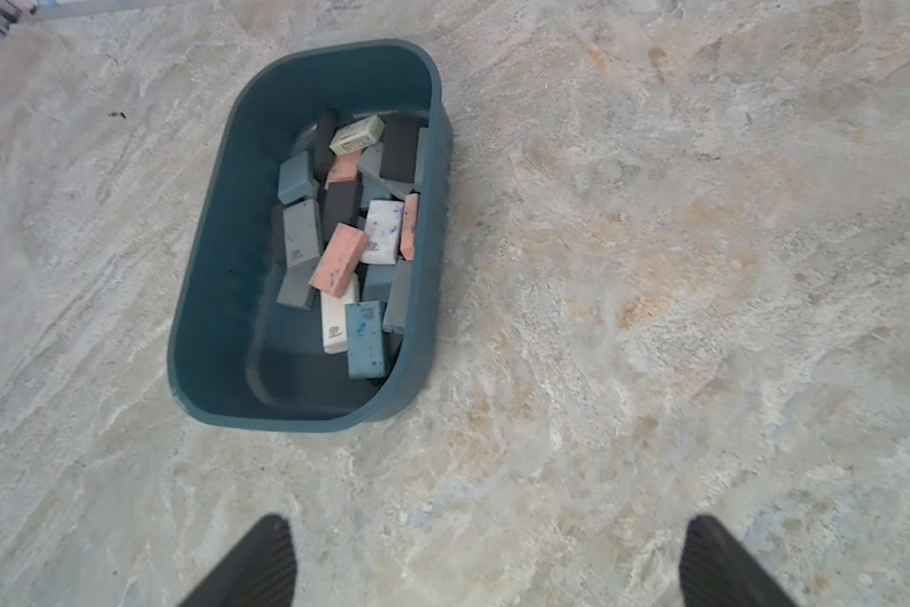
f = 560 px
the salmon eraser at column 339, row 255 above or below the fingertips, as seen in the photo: above
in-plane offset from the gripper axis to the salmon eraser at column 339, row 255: 10.4cm left / 9.1cm down
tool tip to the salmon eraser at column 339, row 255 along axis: 26.1cm
